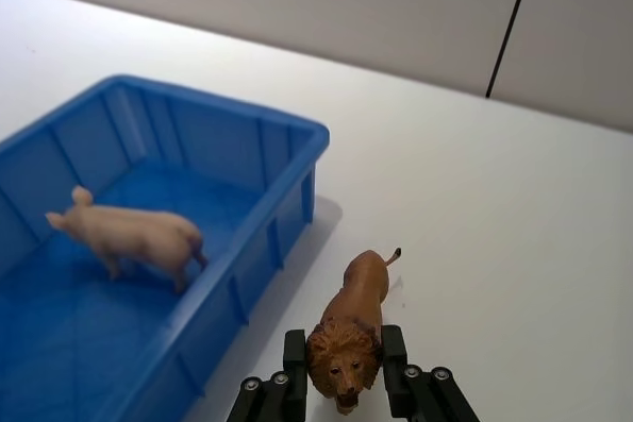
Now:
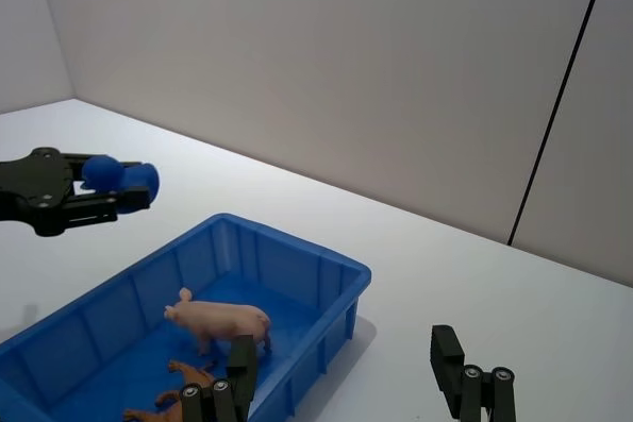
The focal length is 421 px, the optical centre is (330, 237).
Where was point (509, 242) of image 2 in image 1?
[487, 94]
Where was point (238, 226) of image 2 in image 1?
[143, 92]
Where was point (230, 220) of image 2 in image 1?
[129, 84]
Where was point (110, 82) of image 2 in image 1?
out of view
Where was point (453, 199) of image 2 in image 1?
[420, 47]
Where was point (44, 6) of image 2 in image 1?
out of view
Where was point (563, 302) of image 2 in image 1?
[556, 156]
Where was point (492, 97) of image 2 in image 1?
out of view
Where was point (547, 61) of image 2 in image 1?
out of view
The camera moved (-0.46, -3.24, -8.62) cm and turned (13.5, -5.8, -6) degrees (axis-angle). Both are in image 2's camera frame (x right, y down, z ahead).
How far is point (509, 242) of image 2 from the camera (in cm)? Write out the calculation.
Match in image 1: (487, 94)
Lens distortion: small
With the camera's turn undone = (487, 94) rotated by (-13.5, 5.8, 6) degrees = (538, 213)
Shift in x = 538 - 509 = 29 px
Pixels from centre = 538 - 330 = 208 px
Depth = (focal length * move right - pixels from centre * move ahead) / shift = (421 * (-0.46) - 208 * (-8.62)) / 29 = (-193.66 - (-1792.96)) / 29 = 1599.3 / 29 = 55.1 cm
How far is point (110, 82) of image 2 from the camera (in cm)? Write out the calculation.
Match in image 1: out of view, so can't triangulate
Estimated depth ≈ 86.2 cm
